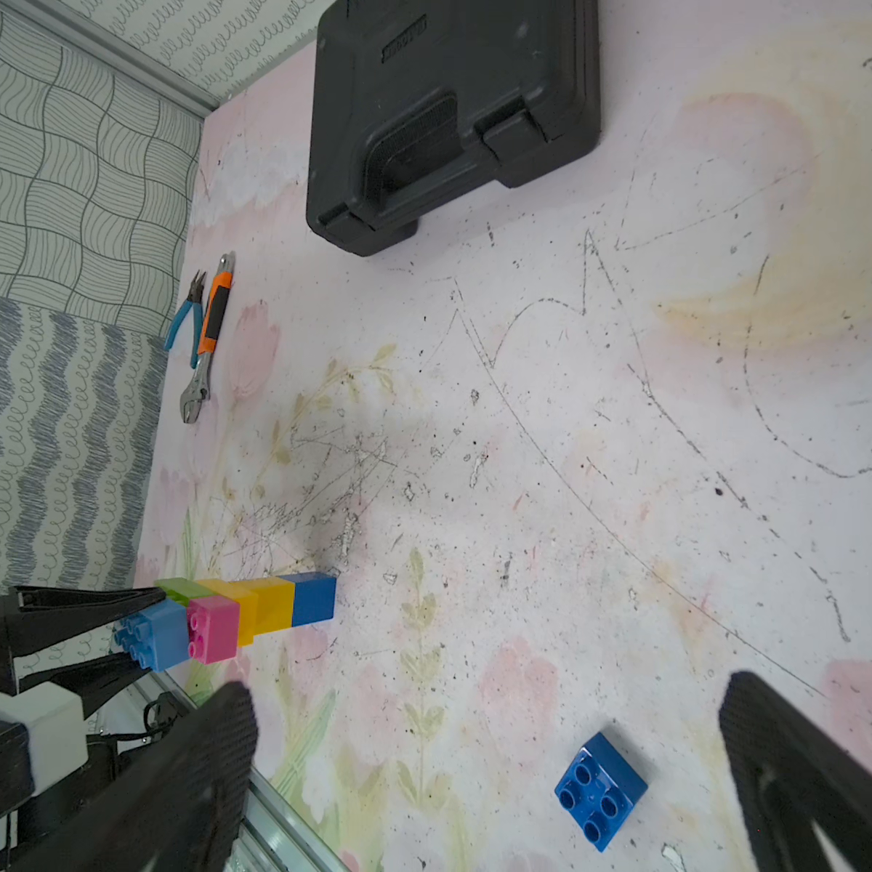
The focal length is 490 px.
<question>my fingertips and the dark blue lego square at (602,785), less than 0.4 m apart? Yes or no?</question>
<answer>yes</answer>
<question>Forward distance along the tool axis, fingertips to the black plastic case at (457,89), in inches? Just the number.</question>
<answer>11.2</answer>
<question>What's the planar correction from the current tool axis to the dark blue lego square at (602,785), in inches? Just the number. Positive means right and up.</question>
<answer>2.3, -6.5</answer>
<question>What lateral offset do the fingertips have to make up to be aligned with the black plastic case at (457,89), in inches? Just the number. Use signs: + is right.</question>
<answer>-0.7</answer>
